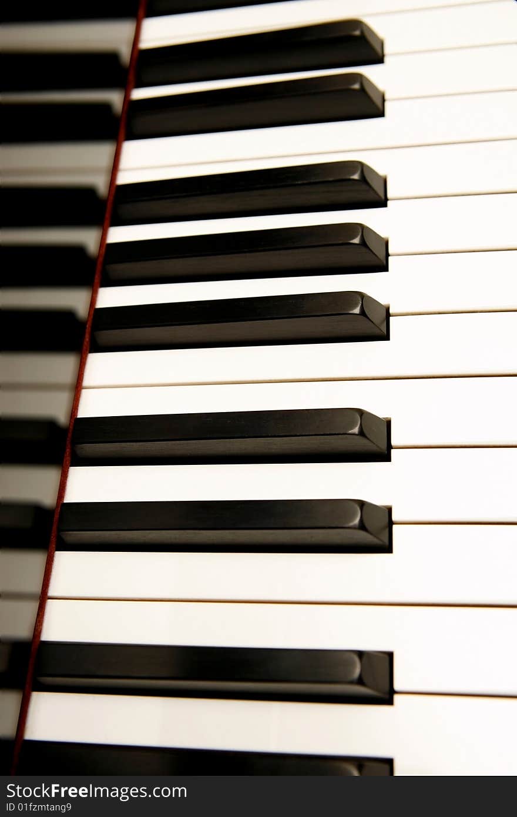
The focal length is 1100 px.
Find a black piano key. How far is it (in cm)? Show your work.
Position in the image: (184, 763)
Endpoints: (21, 756), (390, 766)
Size in the image = sqrt((390 - 21)^2 + (766 - 756)^2) = 369 px
True size ≈ 9.3 cm
Depth = focal length * true size / size in the image = 1100 * 9.3 / 369 = 27.7 cm
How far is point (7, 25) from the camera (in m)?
0.303
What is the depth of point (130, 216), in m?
0.333
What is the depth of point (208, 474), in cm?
29.8
